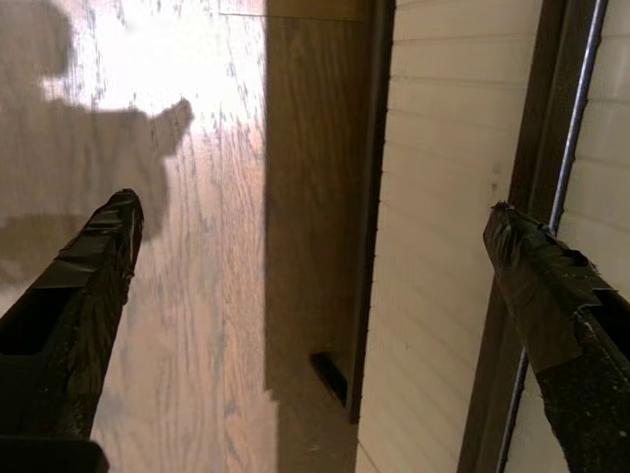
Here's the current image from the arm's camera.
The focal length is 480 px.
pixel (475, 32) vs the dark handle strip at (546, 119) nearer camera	dark handle strip at (546, 119)
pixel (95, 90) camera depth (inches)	14
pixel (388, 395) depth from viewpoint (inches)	14
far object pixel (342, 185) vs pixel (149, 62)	pixel (342, 185)
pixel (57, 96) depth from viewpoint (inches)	14
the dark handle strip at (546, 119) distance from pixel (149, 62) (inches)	11
